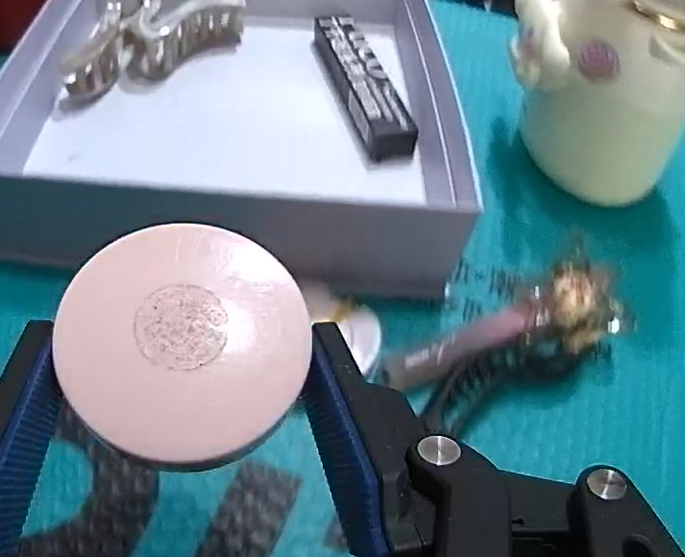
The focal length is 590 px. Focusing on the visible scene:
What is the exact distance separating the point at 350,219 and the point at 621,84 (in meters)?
0.145

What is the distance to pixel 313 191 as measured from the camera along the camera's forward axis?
0.952ft

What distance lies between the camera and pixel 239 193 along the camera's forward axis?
21.2 cm

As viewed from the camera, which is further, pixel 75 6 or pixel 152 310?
pixel 75 6

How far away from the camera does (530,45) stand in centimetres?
26.8

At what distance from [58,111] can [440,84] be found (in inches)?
8.39

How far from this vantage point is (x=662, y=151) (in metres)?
0.277

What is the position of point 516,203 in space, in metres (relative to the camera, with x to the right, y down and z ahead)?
(0.095, -0.037, 0.309)

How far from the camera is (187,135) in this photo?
0.301 metres

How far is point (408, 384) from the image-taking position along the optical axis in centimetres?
23.2

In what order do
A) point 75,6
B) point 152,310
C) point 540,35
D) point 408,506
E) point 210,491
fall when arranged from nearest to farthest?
point 408,506, point 152,310, point 210,491, point 540,35, point 75,6

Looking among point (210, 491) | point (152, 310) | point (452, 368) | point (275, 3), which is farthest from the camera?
point (275, 3)

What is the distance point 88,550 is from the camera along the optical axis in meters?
0.182

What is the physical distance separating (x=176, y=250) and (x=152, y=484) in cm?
12.5

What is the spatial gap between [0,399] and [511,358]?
0.200 m

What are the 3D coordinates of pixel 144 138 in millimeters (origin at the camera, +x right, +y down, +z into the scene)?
(-105, -74, 296)

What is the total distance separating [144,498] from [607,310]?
0.645 ft

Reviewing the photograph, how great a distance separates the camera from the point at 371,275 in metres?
0.252

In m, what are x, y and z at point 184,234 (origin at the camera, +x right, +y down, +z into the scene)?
(-0.031, -0.009, 0.114)

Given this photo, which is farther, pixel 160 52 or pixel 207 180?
pixel 160 52

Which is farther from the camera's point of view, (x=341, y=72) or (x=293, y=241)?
(x=341, y=72)

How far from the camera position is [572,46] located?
0.821ft

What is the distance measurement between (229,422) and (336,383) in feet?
0.064
